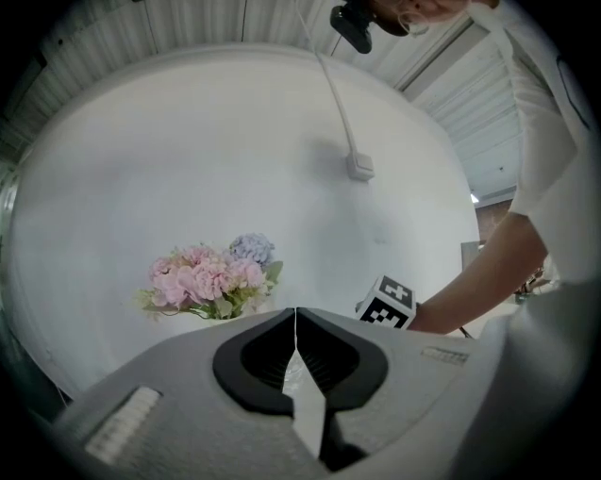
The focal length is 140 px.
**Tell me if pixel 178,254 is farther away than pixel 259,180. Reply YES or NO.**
NO

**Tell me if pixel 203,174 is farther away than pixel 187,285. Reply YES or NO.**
YES

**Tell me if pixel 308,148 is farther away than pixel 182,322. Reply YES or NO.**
YES

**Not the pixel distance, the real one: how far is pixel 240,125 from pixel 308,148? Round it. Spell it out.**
nine inches

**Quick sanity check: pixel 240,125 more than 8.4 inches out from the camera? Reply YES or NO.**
YES

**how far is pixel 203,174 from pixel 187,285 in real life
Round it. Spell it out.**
thirteen inches

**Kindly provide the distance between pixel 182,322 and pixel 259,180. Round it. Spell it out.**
seventeen inches

